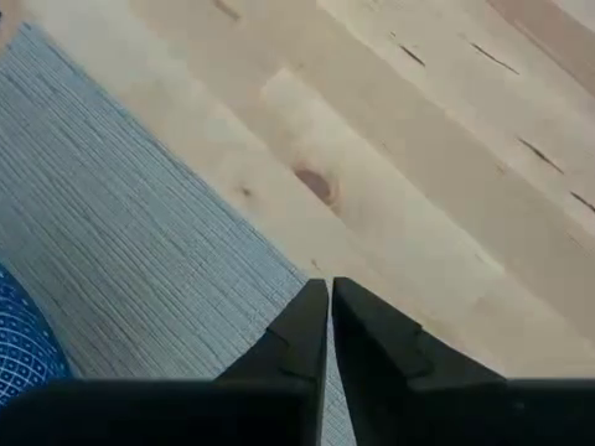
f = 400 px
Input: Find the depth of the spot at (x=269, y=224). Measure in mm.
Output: 237
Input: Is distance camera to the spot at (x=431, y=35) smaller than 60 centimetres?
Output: yes
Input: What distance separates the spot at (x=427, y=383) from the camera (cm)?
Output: 5.5
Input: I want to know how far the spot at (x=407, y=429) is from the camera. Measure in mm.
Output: 57
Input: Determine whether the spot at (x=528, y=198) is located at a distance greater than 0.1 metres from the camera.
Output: yes
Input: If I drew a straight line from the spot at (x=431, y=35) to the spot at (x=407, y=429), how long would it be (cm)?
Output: 23.9
